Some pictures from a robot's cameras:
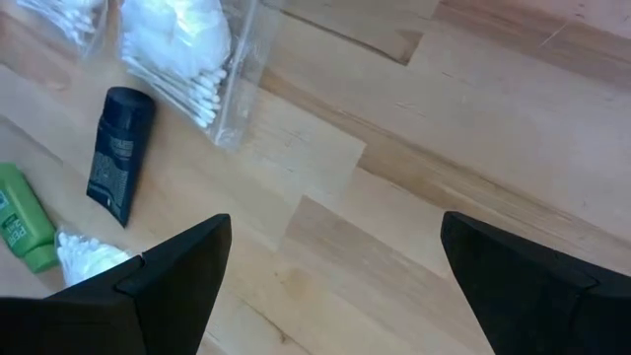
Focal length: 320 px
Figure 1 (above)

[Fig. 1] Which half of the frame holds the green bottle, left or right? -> left
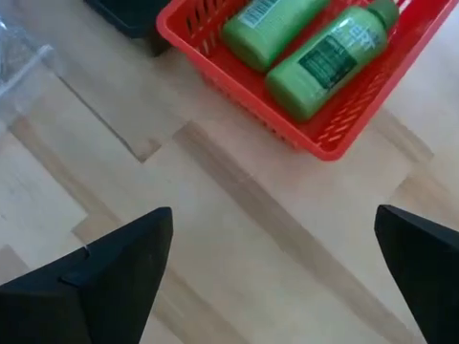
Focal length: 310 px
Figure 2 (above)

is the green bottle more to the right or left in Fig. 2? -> right
